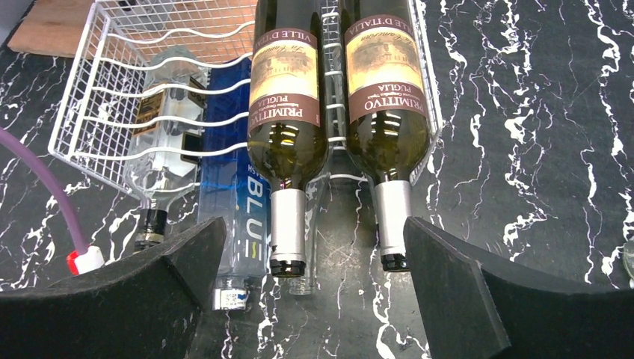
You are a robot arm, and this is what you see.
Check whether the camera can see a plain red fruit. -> no
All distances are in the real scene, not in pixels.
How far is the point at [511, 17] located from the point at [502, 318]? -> Around 59.4 cm.
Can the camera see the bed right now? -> no
